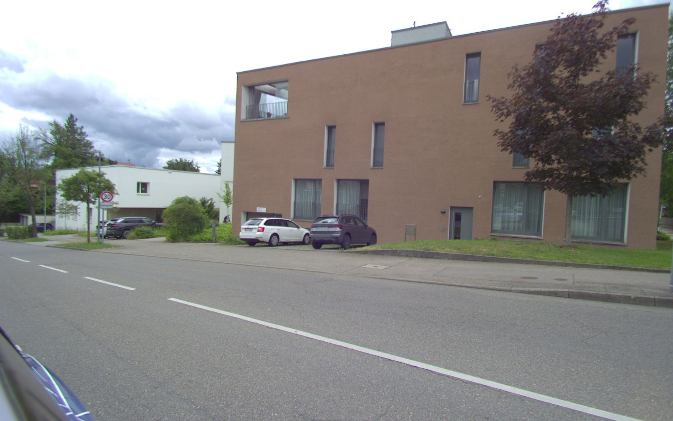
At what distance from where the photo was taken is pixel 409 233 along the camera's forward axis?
17.3 m

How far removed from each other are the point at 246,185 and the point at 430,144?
499 inches

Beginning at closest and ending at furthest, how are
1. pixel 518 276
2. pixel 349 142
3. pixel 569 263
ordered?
pixel 518 276 → pixel 569 263 → pixel 349 142

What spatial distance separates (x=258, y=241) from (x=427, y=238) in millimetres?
8843

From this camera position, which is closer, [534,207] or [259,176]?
[534,207]

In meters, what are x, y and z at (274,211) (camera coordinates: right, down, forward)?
(-3.78, 0.14, 23.24)

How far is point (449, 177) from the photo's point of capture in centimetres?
1819

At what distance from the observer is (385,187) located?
19.8 metres

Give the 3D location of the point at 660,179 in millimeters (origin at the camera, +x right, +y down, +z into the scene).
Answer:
(13554, -1196, 14414)

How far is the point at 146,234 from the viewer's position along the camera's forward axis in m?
27.0

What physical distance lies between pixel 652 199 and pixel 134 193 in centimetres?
4473

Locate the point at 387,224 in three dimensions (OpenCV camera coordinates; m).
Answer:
(3.19, 0.80, 19.69)

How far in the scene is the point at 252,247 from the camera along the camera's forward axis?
18462mm

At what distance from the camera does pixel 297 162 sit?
2251cm

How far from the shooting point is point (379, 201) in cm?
1994

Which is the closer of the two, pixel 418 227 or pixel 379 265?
pixel 379 265

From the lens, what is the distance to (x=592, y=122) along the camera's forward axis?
11329mm

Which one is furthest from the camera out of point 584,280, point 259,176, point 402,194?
point 259,176

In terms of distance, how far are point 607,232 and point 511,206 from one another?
156 inches

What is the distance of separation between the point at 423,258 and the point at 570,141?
579 cm

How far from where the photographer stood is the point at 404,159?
1927 cm

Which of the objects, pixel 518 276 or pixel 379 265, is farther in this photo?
pixel 379 265

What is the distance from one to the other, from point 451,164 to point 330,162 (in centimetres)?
734
